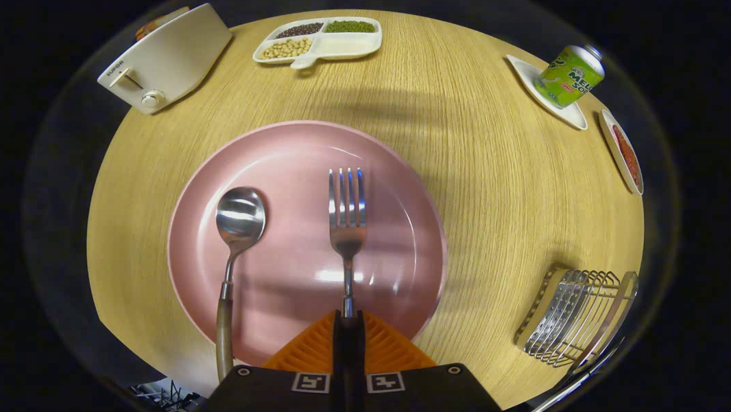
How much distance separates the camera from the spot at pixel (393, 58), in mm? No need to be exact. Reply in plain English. From the lens, the spot at pixel (393, 58) is about 212 mm away.
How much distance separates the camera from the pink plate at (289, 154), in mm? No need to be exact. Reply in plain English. From the lens, the pink plate at (289, 154) is about 167 mm away.
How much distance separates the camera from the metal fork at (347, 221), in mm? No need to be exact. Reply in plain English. From the lens, the metal fork at (347, 221) is about 149 mm away.
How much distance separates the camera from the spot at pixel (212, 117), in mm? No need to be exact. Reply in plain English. From the lens, the spot at pixel (212, 117) is about 191 mm away.
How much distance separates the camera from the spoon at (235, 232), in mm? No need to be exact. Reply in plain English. From the lens, the spoon at (235, 232) is about 148 mm away.
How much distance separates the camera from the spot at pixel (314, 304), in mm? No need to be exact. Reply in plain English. From the lens, the spot at pixel (314, 304) is about 148 mm away.
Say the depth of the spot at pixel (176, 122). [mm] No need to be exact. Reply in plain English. From the viewpoint of this photo, the spot at pixel (176, 122) is 190 mm away.
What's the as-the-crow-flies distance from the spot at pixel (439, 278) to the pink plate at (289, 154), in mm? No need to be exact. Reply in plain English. The straight-line distance between the spot at pixel (439, 278) and the pink plate at (289, 154) is 151 mm.
